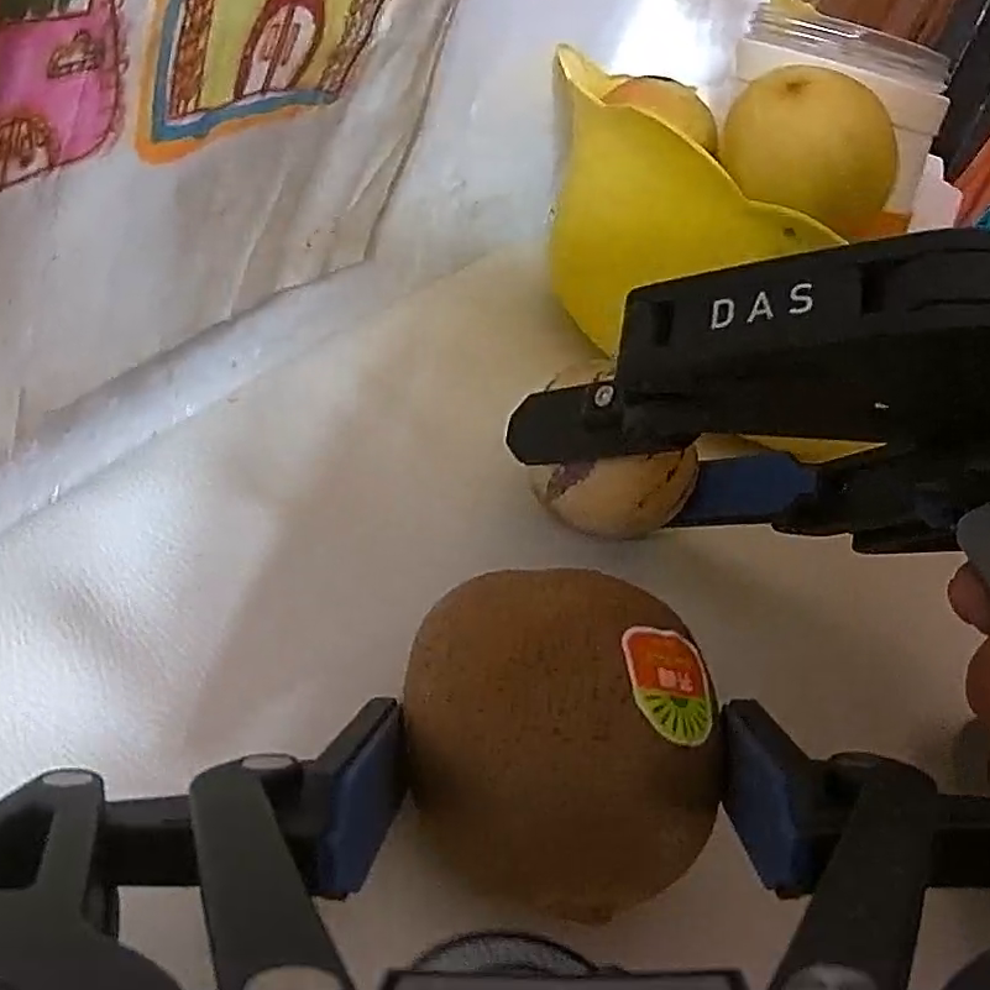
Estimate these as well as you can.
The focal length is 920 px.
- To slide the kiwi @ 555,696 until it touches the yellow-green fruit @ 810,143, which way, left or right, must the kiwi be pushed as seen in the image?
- right
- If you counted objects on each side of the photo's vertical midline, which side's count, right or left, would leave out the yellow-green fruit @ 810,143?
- left
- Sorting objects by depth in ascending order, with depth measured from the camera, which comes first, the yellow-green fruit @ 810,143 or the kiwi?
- the kiwi
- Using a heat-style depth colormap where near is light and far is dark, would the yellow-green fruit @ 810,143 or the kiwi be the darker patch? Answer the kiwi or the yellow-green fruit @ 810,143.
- the yellow-green fruit
